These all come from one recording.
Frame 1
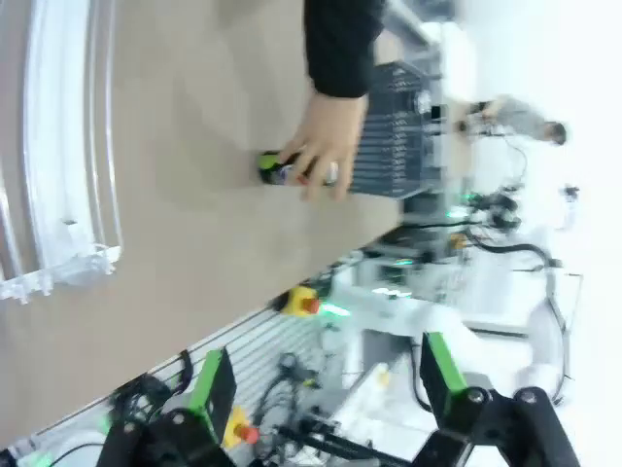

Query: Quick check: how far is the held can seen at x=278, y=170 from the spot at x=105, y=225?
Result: Around 27.5 centimetres
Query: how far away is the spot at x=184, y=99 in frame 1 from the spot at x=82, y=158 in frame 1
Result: Around 16.0 centimetres
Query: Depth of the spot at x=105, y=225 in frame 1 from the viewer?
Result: Around 35.2 centimetres
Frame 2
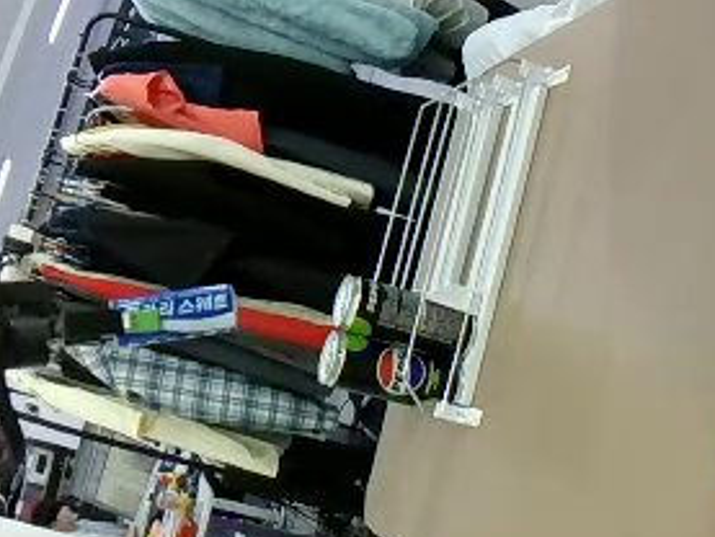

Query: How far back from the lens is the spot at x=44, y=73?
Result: Around 494.2 centimetres
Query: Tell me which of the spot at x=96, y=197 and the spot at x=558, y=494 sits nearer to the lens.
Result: The spot at x=558, y=494
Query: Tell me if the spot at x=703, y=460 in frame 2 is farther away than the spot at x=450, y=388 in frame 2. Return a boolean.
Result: False
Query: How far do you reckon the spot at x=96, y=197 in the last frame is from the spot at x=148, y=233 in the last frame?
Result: Around 11.2 centimetres
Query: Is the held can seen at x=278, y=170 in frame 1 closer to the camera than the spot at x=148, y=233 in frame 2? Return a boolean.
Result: True
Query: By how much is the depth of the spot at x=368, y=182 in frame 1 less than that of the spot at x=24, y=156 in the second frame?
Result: 419.3 centimetres
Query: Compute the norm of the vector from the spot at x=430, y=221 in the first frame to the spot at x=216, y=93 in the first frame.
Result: Around 217.9 centimetres
